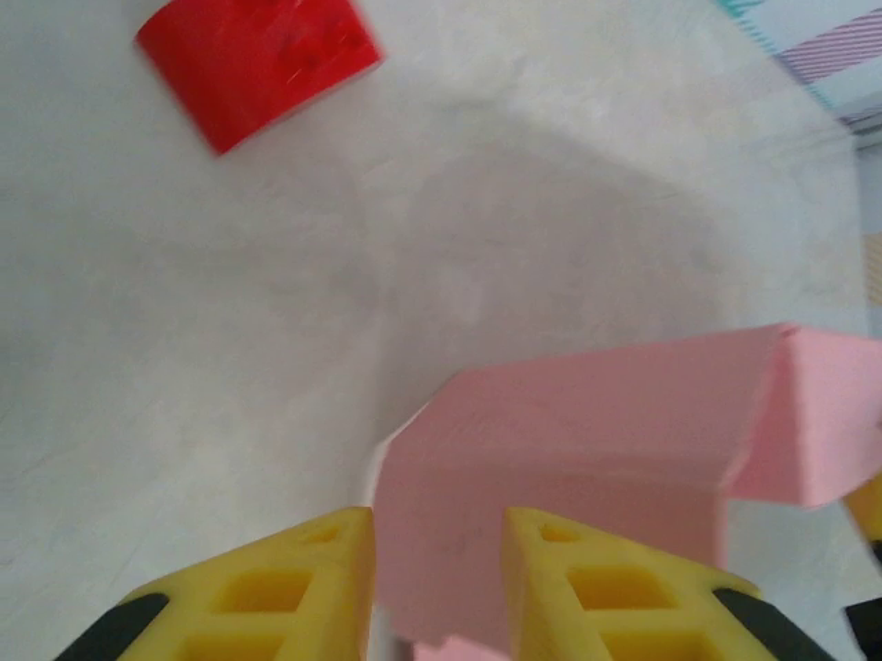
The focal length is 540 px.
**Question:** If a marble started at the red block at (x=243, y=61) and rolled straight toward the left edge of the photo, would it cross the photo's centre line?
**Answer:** No.

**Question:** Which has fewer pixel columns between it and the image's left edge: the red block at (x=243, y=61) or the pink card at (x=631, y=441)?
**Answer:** The red block.

